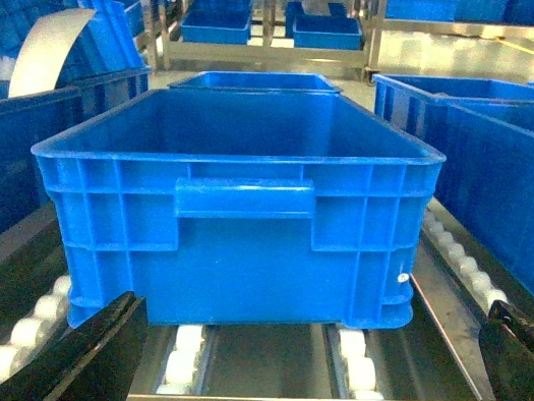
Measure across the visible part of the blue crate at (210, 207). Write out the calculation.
Actual size ≈ 29.0 cm
Edge pixels: (56, 207), (423, 208)
Size in pixels = √((423 − 56)² + (208 − 207)²) = 367 px
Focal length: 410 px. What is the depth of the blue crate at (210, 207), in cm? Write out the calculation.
Distance from the camera = focal length × actual size ÷ size in pixels = 410 × 29.0 ÷ 367 = 32.4 cm
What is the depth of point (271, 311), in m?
0.37
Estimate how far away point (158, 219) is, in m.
0.32
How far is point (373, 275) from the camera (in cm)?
35.3
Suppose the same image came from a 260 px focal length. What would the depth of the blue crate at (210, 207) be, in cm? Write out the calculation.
Distance from the camera = focal length × actual size ÷ size in pixels = 260 × 29.0 ÷ 367 = 20.5 cm
